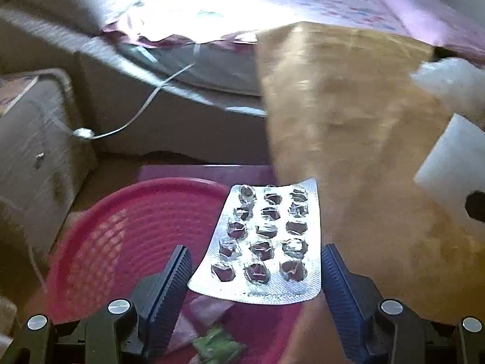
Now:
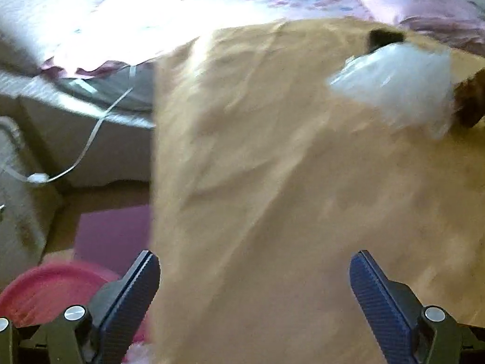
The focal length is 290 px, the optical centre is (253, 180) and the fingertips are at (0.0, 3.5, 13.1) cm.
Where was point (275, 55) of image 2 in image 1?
[360, 51]
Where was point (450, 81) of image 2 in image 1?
out of view
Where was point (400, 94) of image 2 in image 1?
[457, 92]
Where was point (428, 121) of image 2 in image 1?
[473, 115]
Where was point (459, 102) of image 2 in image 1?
out of view
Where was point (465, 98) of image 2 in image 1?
out of view
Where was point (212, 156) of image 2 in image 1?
[335, 106]
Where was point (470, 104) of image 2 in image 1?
out of view
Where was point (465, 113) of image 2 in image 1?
out of view
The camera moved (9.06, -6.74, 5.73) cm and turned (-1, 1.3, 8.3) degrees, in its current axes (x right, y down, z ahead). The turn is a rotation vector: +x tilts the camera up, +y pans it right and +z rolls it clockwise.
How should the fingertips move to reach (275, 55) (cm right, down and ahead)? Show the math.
Match in image 1: (360, 51)
Lens distortion: too large to triangulate
Estimated depth ≈ 30.4 cm
Right of the camera ≈ 2.5 cm
Down from the camera ≈ -14.1 cm
Offset = (right, down, depth) - fingertips = (2.5, -14.1, 30.4) - (0.0, 3.5, 13.1) = (2.5, -17.6, 17.3) cm
Between the fingers? no
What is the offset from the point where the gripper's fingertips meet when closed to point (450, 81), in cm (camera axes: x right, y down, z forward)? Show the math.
Match in image 1: out of view, so can't triangulate
Estimated depth ≈ 20.1 cm
Right of the camera ≈ 17.3 cm
Down from the camera ≈ -8.7 cm
Offset = (right, down, depth) - fingertips = (17.3, -8.7, 20.1) - (0.0, 3.5, 13.1) = (17.3, -12.2, 7.0) cm
Between the fingers? no
